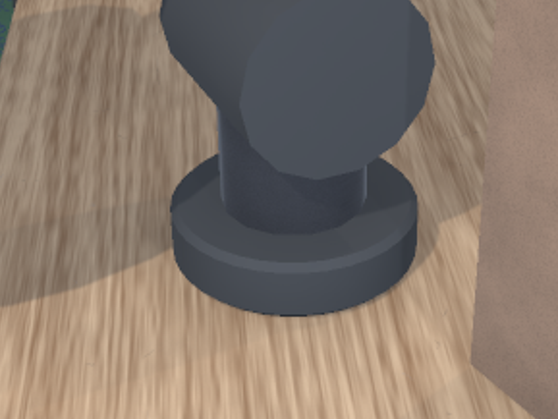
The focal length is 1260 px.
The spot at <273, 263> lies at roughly 65.7 centimeters from the camera.
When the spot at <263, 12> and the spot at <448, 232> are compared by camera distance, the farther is the spot at <448, 232>.
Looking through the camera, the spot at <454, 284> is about 69.7 centimeters away.
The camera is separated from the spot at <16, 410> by 61.6 centimeters.
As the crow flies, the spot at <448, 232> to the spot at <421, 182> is 5.7 centimeters.
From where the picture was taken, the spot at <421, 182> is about 78.7 centimeters away.
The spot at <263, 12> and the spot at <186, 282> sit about 18.0 centimeters from each other.
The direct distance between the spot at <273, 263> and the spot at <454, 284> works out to 10.8 centimeters.
